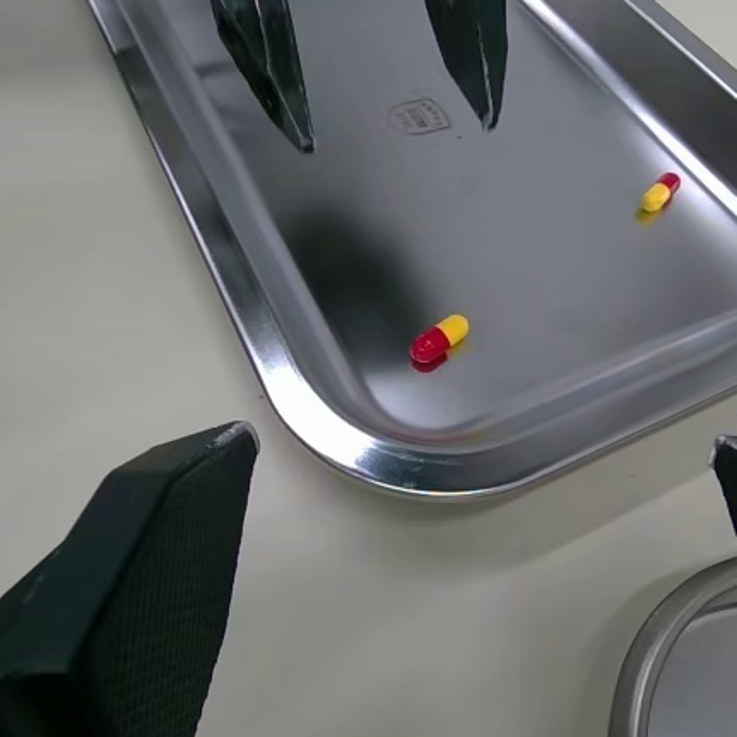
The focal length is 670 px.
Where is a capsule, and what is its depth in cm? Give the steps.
Pixel: (445, 336)
Edge pixels: (411, 359), (467, 322)
Size in pixels = √((467 − 411)² + (359 − 322)²) = 67 px
Actual size ≈ 2.0 cm
Distance from the camera = focal length × actual size / size in pixels = 670 × 2.0 / 67 = 20.0 cm
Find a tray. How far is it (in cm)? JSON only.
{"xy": [616, 322], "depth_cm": 21.1}
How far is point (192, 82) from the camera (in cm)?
25.0
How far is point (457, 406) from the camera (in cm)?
18.8
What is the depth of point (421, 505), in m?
0.173
